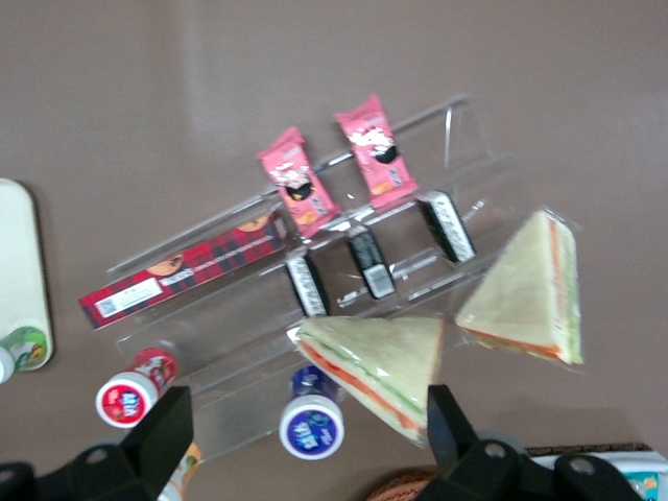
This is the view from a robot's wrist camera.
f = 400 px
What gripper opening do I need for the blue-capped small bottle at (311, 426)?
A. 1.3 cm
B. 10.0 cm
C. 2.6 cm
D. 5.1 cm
D.
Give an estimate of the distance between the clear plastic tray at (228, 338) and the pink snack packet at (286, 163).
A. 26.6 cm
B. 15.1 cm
A.
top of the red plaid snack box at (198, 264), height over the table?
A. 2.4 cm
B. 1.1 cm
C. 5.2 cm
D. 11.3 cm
D.
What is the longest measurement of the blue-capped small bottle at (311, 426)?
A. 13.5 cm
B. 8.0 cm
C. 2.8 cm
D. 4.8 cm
B.
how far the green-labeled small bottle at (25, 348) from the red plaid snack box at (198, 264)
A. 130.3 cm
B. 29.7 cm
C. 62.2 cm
B.
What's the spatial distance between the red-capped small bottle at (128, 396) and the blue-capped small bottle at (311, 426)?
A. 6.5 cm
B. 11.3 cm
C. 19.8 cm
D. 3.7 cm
C.
